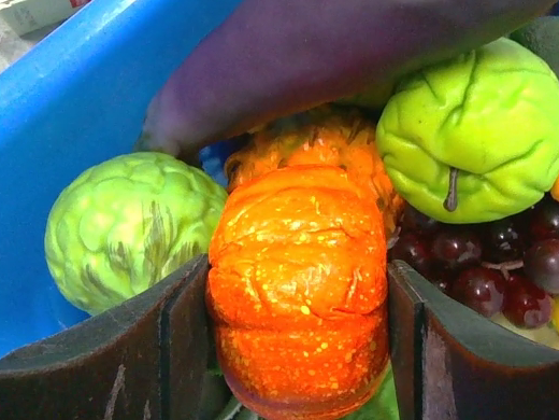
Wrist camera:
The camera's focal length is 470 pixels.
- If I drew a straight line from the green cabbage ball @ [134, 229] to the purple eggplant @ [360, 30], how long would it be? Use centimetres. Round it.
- 10cm
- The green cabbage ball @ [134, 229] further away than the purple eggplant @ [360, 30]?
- yes
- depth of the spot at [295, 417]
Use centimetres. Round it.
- 13cm
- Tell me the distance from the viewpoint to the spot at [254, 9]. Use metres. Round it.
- 0.15m
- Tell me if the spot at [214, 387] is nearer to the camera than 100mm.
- no
